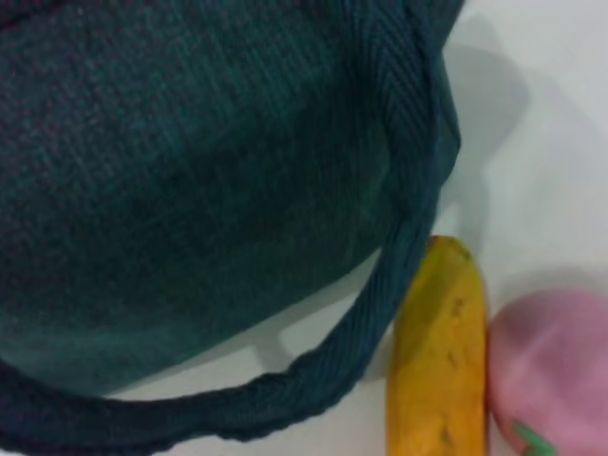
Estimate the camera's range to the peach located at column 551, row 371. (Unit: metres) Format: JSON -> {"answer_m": 0.203}
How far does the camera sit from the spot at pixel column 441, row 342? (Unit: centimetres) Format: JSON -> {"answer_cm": 22.1}
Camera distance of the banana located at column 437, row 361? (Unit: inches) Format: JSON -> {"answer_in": 8.6}
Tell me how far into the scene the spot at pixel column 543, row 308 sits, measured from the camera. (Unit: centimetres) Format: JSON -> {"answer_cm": 21.3}
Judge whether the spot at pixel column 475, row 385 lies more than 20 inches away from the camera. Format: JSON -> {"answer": false}
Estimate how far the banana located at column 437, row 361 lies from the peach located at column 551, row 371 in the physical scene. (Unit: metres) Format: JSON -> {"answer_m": 0.039}
